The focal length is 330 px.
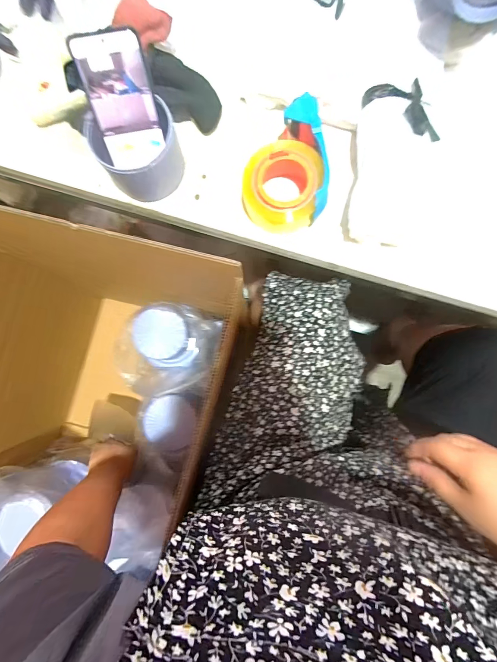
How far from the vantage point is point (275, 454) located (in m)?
0.400

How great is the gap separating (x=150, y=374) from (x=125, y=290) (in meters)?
0.494

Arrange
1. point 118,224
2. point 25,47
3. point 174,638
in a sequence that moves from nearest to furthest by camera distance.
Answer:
point 174,638, point 25,47, point 118,224

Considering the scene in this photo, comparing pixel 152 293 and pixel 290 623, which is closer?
pixel 290 623

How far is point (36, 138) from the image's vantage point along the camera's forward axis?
569 millimetres

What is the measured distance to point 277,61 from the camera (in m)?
0.473

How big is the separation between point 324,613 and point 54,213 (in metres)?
1.142

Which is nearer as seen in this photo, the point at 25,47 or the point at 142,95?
the point at 142,95

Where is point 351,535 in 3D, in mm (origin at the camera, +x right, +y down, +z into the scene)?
(71, 140, 226)

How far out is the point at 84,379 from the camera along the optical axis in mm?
1139

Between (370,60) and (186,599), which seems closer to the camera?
(186,599)

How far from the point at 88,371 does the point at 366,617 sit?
3.744 feet

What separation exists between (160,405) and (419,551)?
483mm

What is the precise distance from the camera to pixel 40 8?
0.493m

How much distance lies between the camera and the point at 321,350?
1.431ft

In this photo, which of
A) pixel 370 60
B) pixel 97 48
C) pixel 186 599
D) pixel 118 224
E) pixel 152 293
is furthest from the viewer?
pixel 152 293

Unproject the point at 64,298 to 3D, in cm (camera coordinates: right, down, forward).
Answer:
(-48.4, -8.7, 87.1)

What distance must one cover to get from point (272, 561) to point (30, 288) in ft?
2.559

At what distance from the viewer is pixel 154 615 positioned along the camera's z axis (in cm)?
17.3

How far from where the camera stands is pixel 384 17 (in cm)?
44.1

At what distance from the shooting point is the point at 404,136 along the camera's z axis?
0.425 meters

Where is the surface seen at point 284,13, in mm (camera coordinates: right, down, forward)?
(52, -451, 468)

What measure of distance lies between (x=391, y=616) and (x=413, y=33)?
2.001 feet
